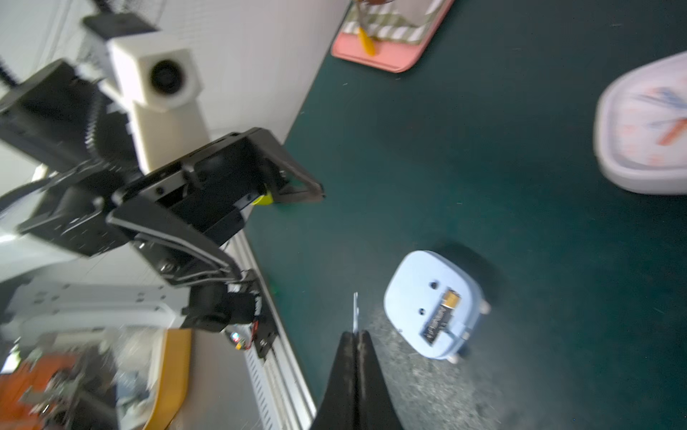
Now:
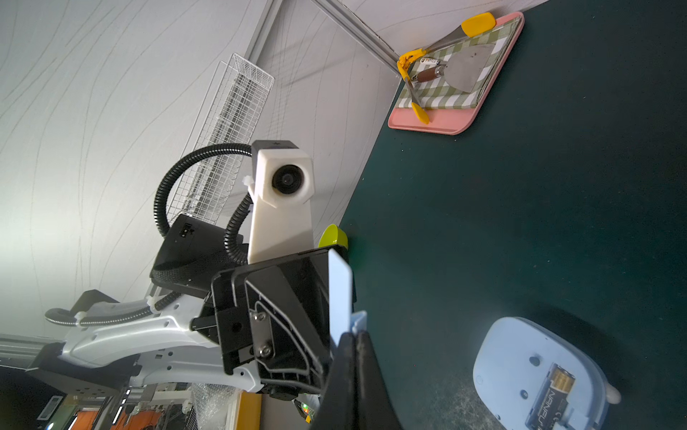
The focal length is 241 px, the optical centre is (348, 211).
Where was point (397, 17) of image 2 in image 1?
out of view
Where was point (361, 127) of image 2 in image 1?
[303, 50]
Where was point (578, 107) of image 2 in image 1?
[508, 58]
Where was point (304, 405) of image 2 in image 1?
[234, 334]
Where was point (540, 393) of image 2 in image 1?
[434, 310]
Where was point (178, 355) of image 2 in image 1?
[64, 298]
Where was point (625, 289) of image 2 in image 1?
[510, 227]
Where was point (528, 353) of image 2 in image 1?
[429, 279]
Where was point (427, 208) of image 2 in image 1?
[363, 149]
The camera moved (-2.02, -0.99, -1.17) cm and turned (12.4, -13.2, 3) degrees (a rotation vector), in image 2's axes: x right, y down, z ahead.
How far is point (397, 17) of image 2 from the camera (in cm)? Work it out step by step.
Same point in image 1: out of view, so can't triangulate
Estimated depth ~ 58.6 cm
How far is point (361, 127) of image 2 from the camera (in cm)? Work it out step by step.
Same point in image 1: (303, 50)
Lens distortion: small, but non-square pixels can throw off triangulation
Estimated depth ~ 72.9 cm
